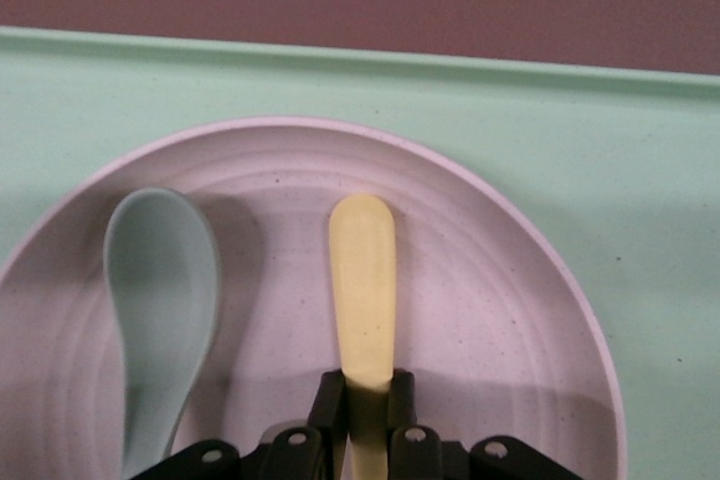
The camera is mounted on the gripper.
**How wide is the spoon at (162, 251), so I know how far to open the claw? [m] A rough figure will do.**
Looks like 0.03 meters.

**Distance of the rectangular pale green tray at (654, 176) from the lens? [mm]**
That's 162 millimeters.

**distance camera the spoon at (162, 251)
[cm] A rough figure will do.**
Maybe 15 centimeters.

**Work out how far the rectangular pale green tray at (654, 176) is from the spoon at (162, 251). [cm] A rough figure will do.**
I get 16 centimeters.

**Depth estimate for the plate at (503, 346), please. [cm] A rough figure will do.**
16 centimeters.

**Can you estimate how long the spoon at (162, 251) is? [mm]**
75 millimeters or so.

